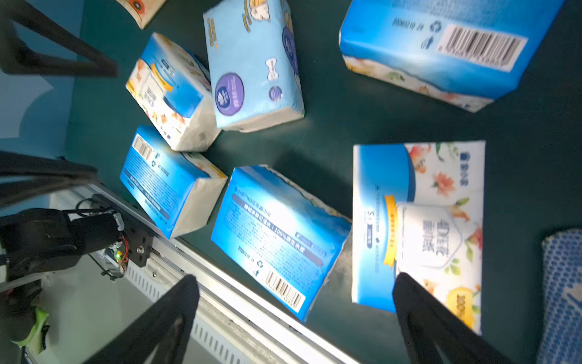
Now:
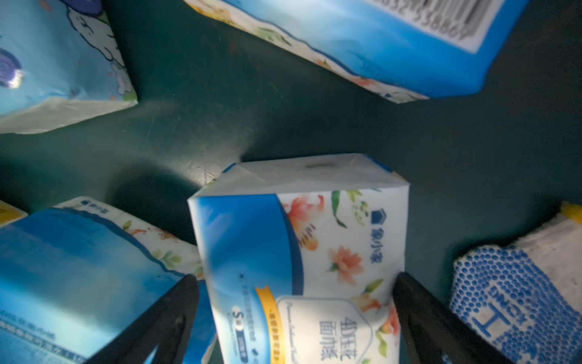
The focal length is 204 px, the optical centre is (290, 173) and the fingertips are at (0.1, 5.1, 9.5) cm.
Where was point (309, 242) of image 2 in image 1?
[420, 168]
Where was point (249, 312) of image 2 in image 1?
[378, 212]
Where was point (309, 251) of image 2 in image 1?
[420, 173]
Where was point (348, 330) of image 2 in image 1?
[443, 229]
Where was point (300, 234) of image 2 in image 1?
[416, 164]
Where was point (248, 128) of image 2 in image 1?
[365, 131]
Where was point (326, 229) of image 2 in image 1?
[432, 161]
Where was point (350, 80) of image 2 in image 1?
[439, 98]
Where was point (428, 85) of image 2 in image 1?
[488, 90]
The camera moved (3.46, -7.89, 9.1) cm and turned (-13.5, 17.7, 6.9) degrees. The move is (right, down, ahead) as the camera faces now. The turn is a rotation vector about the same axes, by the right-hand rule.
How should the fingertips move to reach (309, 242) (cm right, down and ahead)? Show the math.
Match in image 1: (420, 168)
Lens distortion: small
Corrected for the turn = (420, 168) rotated by (13.5, -17.7, -6.9) degrees = (343, 112)
Disparity in y = 112 − 242 = -130 px
Pixels from centre = 112 − 173 = -61 px
Depth = (focal length × move down − pixels from centre × move ahead) ÷ disparity = (204 × (-7.89) − (-61) × 9.1) ÷ (-130) = (-1609.56 − (-555.1)) ÷ (-130) = -1054.46 ÷ (-130) = 8.1 cm
Right of the camera ≈ 0.8 cm
Down from the camera ≈ 2.6 cm
From the fingertips = (right, down, depth) − fingertips = (0.8, 2.6, 8.1) − (0.1, 5.1, 9.5) = (0.7, -2.5, -1.4) cm
Between the fingers? no
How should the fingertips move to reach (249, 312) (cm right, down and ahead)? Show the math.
Match in image 1: (378, 212)
Lens distortion: small
Corrected for the turn = (378, 212) rotated by (13.5, -17.7, -6.9) degrees = (310, 156)
Disparity in y = 156 − 312 = -156 px
Pixels from centre = 156 − 173 = -17 px
Depth = (focal length × move down − pixels from centre × move ahead) ÷ disparity = (204 × (-7.89) − (-17) × 9.1) ÷ (-156) = (-1609.56 − (-154.7)) ÷ (-156) = -1454.86 ÷ (-156) = 9.3 cm
Right of the camera ≈ -1.9 cm
Down from the camera ≈ 5.9 cm
From the fingertips = (right, down, depth) − fingertips = (-1.9, 5.9, 9.3) − (0.1, 5.1, 9.5) = (-2.0, 0.8, -0.2) cm
Between the fingers? yes
